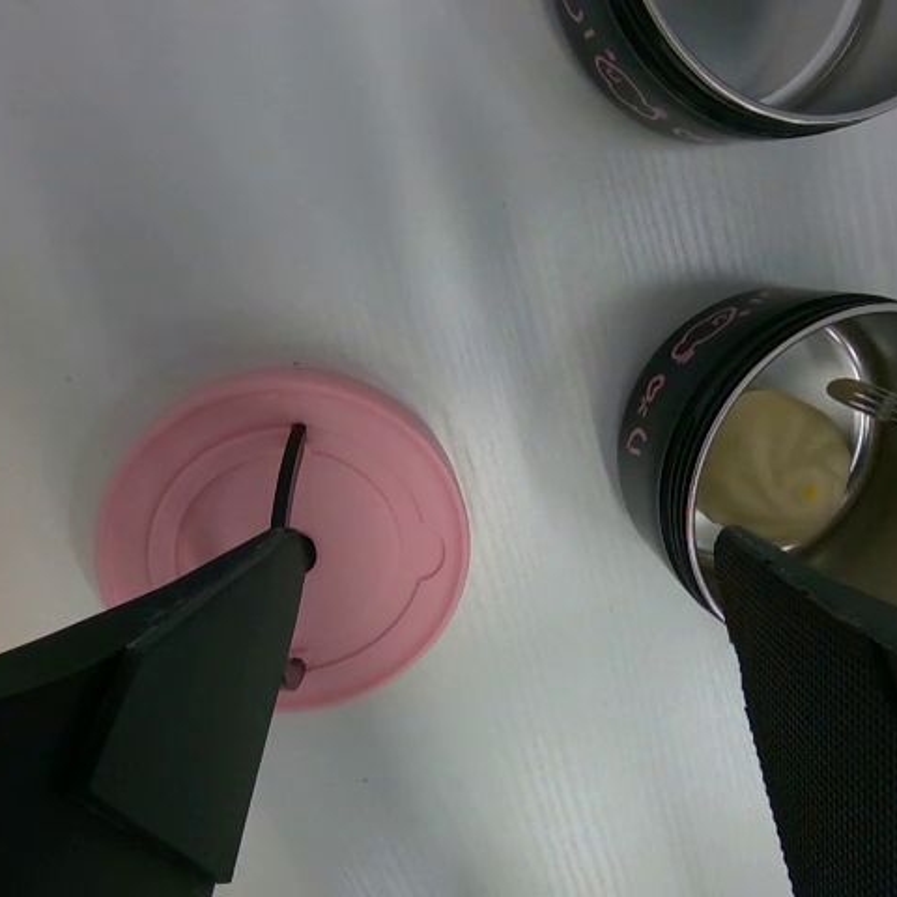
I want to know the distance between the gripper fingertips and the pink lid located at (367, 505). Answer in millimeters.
My estimate: 108 millimeters.

